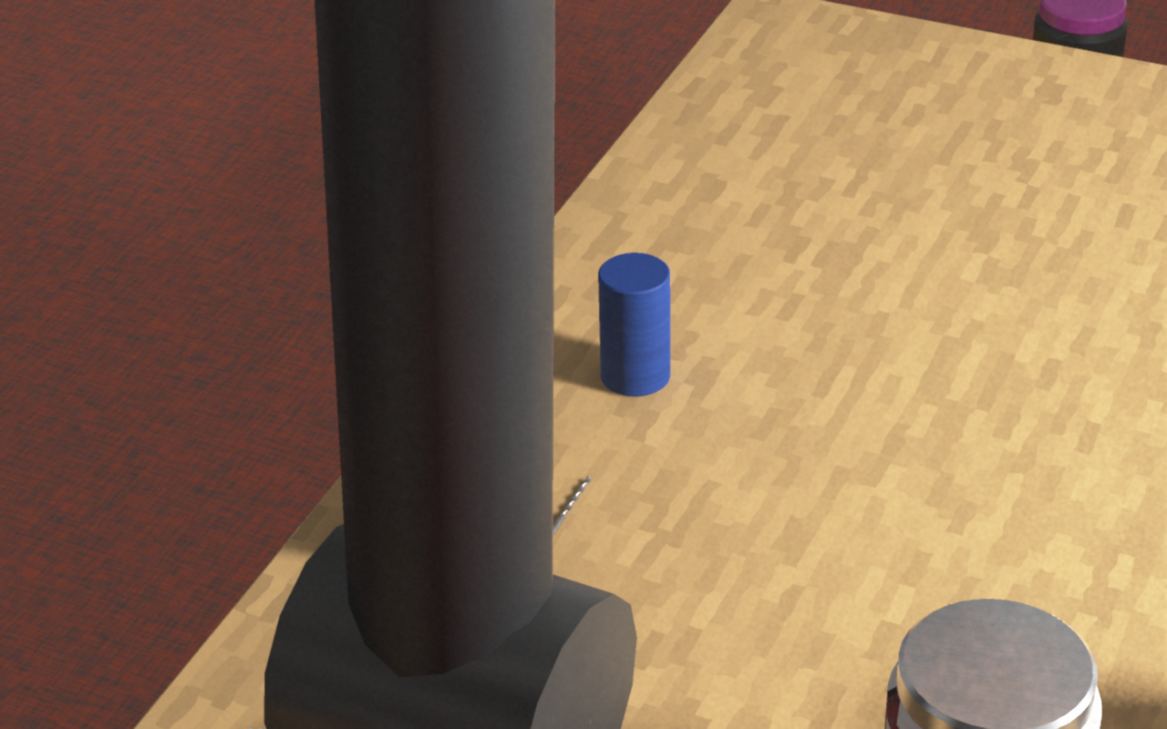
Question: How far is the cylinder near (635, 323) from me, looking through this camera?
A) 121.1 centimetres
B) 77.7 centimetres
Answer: A)

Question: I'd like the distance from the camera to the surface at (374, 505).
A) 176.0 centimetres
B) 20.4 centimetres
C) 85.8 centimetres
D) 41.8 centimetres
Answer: C)

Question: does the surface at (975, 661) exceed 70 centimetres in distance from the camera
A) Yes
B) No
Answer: A)

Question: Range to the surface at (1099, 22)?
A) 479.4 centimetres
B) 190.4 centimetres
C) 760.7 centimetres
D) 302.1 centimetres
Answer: B)

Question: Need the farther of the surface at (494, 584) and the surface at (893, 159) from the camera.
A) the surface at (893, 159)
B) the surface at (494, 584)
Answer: A)

